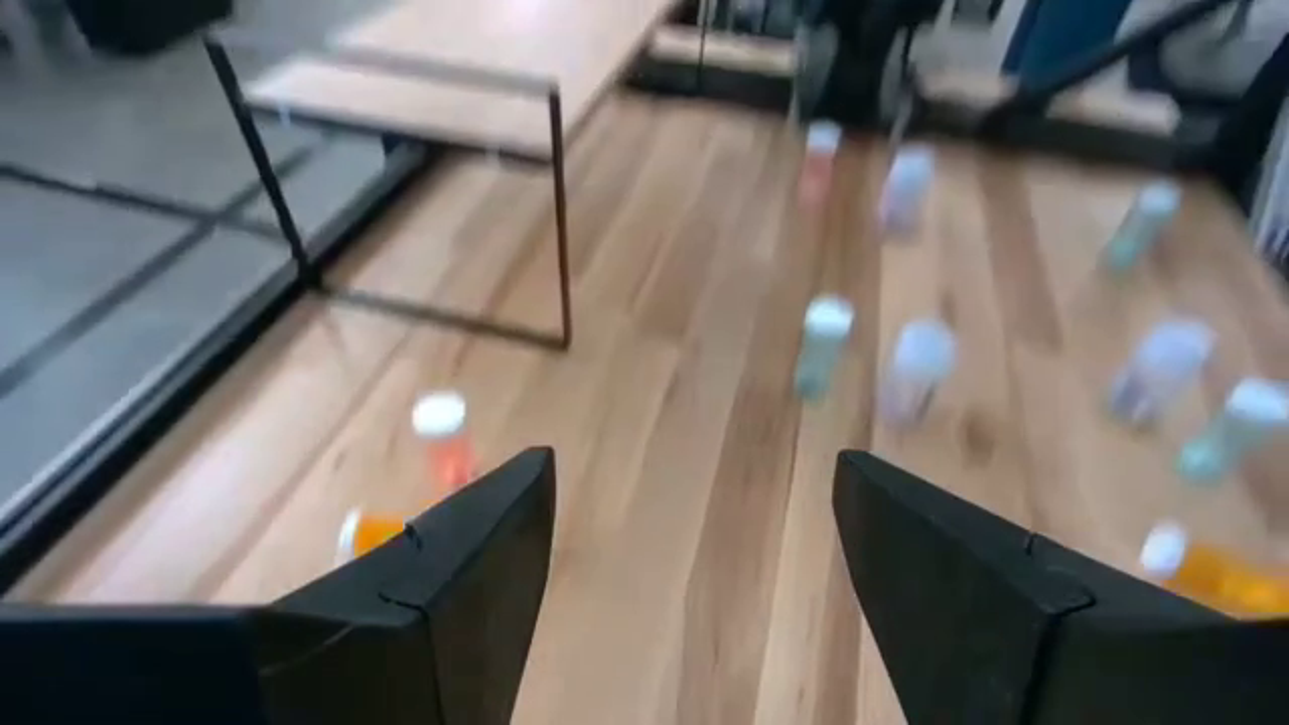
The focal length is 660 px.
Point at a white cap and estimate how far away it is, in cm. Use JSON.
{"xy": [440, 405], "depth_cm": 32.6}
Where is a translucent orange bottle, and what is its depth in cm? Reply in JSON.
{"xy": [1193, 566], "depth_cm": 34.4}
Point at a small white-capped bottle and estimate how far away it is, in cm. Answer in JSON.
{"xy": [1157, 375], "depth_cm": 39.4}
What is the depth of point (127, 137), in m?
2.181
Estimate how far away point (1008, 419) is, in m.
0.415
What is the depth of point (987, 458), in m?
0.394
